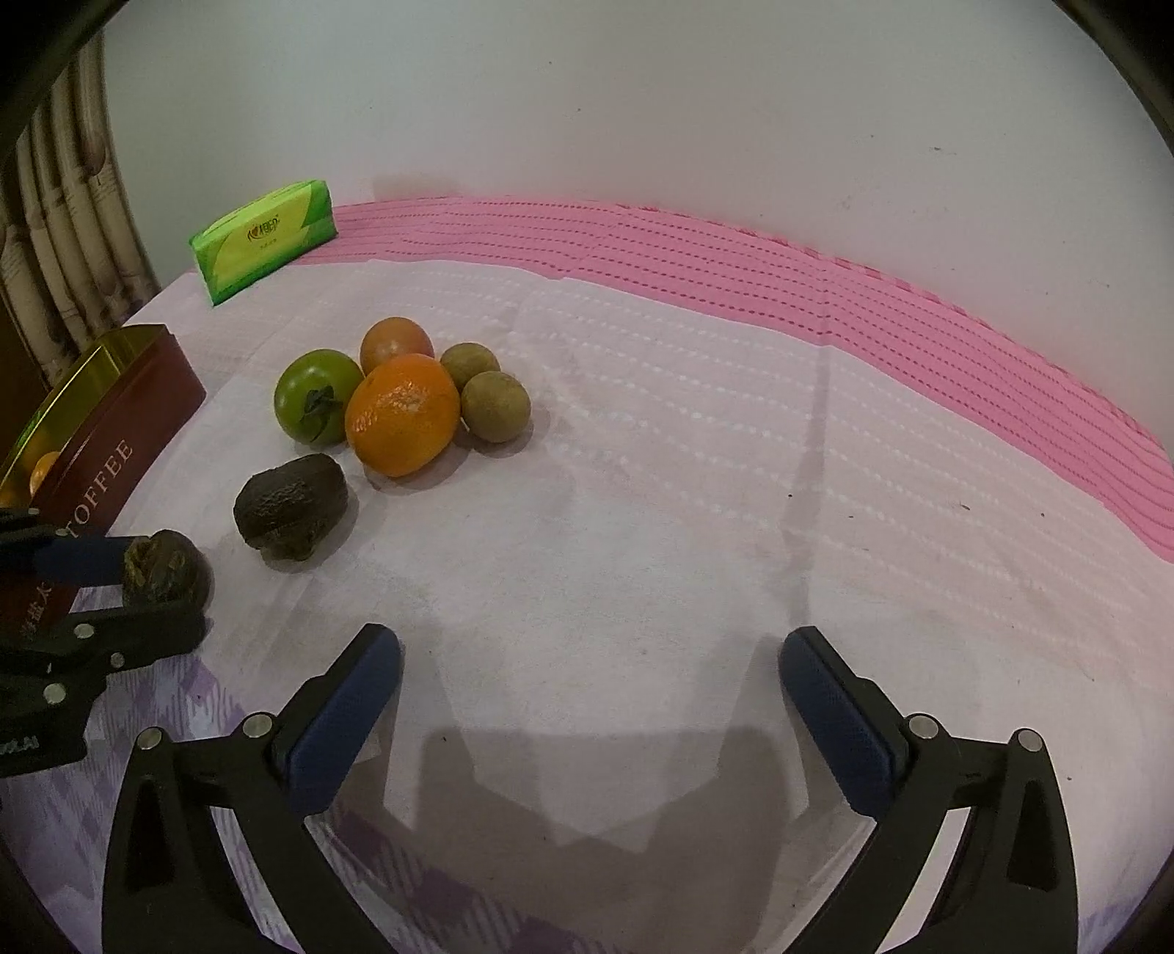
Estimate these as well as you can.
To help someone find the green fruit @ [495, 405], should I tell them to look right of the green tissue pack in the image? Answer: yes
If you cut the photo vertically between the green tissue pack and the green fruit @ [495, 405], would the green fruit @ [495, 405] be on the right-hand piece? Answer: yes
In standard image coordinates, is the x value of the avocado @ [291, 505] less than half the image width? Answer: yes
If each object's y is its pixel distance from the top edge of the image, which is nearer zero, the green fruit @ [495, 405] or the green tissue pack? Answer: the green tissue pack
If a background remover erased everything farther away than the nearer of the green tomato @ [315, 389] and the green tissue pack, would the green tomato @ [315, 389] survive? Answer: yes
